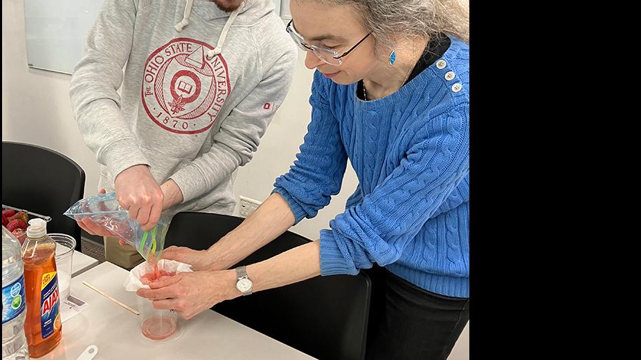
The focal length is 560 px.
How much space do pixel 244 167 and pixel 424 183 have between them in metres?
1.58

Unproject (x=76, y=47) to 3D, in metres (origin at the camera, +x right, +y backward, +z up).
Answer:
(-1.36, -2.96, 0.74)

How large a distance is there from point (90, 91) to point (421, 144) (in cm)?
79

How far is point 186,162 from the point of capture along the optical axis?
146cm

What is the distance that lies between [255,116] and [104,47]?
0.41 meters

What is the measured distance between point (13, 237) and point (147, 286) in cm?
27

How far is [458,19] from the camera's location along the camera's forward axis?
1050 millimetres

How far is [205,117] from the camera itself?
1.40m

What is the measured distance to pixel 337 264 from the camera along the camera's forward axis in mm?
1042

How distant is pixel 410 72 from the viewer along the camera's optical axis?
1.06 meters

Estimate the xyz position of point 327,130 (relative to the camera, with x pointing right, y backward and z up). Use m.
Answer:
(0.01, -1.27, 0.11)

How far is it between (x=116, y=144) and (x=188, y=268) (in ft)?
1.15

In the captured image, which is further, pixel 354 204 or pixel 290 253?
pixel 354 204

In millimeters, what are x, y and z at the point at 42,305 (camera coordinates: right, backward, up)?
(-463, -896, -212)

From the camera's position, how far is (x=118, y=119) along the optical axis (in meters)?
1.26

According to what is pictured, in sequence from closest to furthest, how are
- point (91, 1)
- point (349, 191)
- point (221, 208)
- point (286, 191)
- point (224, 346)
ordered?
point (224, 346) < point (286, 191) < point (221, 208) < point (349, 191) < point (91, 1)

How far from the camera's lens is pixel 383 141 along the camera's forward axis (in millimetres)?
1125

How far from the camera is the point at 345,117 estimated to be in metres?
1.22

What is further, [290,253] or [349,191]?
[349,191]

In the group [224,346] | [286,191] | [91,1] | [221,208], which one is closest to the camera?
[224,346]

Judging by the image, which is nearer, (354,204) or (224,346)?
(224,346)

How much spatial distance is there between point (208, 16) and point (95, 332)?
0.79 m

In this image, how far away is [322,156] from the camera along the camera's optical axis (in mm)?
1275
